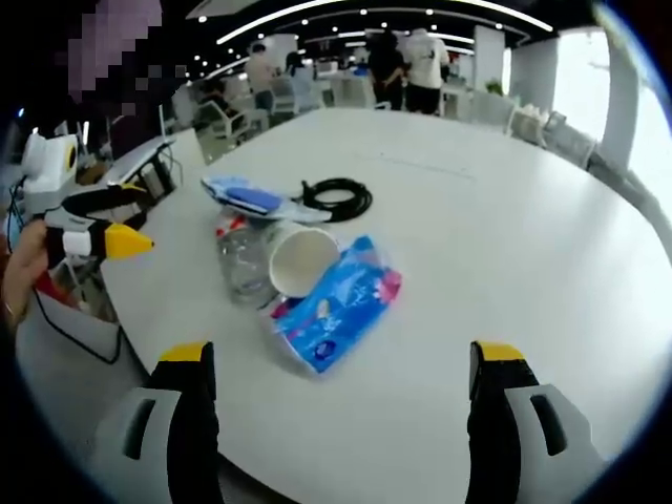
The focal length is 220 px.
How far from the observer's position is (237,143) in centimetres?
241.1

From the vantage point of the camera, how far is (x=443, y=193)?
0.360 m

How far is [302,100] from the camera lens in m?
2.337

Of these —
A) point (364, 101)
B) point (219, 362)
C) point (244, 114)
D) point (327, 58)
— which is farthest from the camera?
point (327, 58)

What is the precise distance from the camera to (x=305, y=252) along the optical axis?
0.665ft

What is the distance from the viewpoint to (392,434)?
0.430ft

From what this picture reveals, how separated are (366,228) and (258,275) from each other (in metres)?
0.160

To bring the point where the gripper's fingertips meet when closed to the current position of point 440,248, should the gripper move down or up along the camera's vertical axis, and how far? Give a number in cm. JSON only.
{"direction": "up", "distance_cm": 5.5}

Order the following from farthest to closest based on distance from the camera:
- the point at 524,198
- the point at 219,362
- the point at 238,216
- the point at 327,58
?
the point at 327,58 → the point at 524,198 → the point at 238,216 → the point at 219,362

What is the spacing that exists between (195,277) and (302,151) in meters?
0.420

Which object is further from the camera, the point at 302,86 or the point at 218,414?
the point at 302,86

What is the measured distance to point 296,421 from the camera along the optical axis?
0.474 feet

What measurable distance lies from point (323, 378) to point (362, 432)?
0.061m

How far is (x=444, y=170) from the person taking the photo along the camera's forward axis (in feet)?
1.389

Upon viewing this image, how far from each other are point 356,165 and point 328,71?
127.15 inches

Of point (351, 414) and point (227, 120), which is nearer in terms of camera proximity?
point (351, 414)

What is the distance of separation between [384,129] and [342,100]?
1974mm

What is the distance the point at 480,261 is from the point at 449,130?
639mm

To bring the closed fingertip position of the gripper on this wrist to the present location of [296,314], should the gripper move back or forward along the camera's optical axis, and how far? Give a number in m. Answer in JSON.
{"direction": "forward", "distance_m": 0.048}

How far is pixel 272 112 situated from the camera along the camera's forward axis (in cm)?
250.4

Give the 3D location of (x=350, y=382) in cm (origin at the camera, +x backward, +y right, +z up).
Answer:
(-16.9, 0.9, -11.8)

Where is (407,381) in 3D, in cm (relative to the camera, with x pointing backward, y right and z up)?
(-16.4, 5.9, -11.7)

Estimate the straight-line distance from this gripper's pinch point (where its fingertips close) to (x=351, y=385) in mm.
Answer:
75

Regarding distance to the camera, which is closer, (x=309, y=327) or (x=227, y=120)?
(x=309, y=327)

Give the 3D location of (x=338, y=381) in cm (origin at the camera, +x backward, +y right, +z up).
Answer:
(-17.0, -0.2, -11.7)

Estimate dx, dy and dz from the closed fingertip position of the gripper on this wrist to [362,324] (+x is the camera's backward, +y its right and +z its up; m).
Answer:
(-0.071, 0.010, -0.017)

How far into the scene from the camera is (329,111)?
3.037 feet
